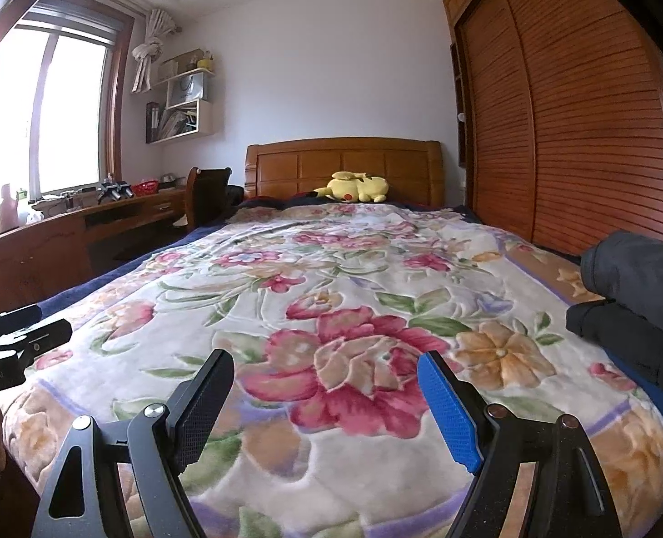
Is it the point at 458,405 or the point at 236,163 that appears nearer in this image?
the point at 458,405

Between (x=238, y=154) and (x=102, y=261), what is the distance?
1225 mm

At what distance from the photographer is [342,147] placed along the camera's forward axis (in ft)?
6.07

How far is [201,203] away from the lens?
1.28m

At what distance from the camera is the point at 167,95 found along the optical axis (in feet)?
5.37

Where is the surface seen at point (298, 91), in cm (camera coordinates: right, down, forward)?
(-23.0, -128.9, 176.9)

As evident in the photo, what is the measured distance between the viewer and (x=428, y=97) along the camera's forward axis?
177.2 cm

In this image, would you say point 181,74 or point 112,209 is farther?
point 181,74

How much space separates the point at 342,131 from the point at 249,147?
0.67m

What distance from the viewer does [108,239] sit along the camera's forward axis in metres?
1.09

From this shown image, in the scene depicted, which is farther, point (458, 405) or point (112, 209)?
point (112, 209)

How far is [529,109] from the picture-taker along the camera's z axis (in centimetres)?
67.5

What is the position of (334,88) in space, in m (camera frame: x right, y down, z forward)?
(0.026, -1.307, 1.768)

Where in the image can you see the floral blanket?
(351,333)

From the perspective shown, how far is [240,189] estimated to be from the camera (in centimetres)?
180.3

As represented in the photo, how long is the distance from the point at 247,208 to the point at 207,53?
1471 millimetres

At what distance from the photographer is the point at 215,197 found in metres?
1.40

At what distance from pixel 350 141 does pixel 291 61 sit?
802 millimetres
